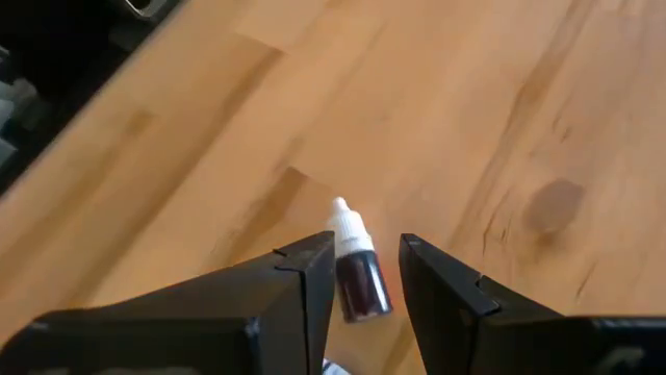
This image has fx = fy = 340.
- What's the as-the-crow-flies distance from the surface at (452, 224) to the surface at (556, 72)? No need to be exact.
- Approx. 92 millimeters.
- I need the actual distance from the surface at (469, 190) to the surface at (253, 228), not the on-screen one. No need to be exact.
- Approx. 99 millimeters.
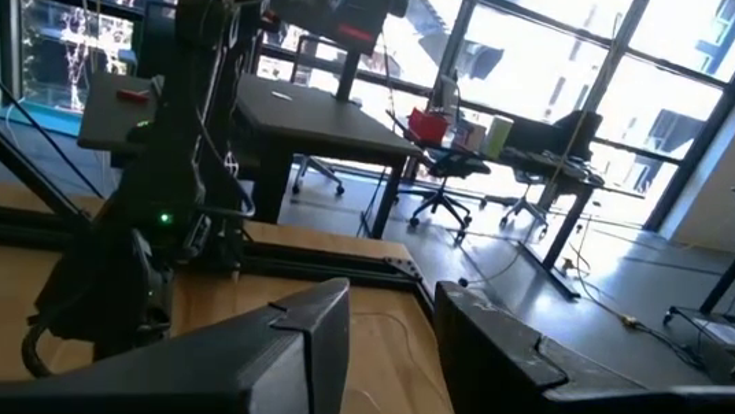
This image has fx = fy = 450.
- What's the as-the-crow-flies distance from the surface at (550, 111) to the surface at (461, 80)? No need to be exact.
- Approx. 896 millimeters.
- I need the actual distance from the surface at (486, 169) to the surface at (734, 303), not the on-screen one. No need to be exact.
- Approx. 2043 millimeters.
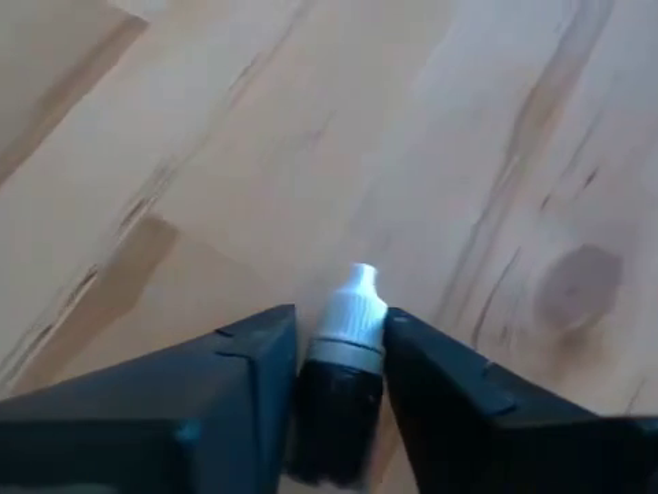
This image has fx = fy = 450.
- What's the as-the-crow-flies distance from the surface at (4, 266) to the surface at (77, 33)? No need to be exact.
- Approx. 76 millimeters.
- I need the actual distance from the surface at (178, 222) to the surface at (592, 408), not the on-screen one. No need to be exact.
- Approx. 106 millimeters.
